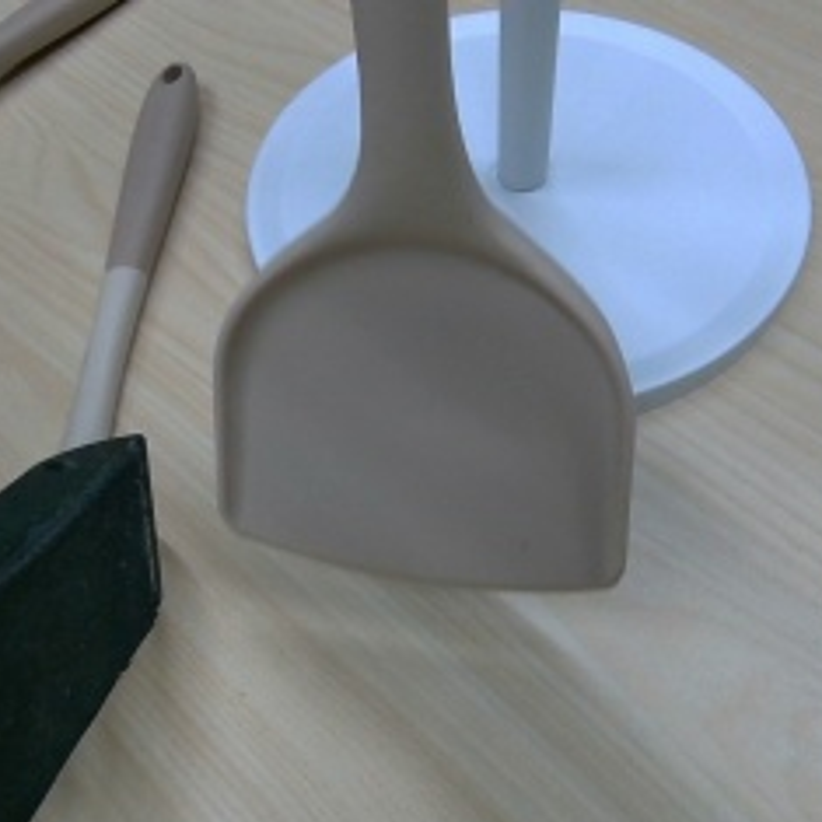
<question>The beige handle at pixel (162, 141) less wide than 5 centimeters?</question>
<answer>Yes.</answer>
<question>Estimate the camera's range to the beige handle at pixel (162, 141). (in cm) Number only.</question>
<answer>30.3</answer>
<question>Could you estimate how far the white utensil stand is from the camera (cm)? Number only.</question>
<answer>27.7</answer>
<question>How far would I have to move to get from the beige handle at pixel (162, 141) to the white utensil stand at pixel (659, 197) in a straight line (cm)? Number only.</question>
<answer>19.4</answer>
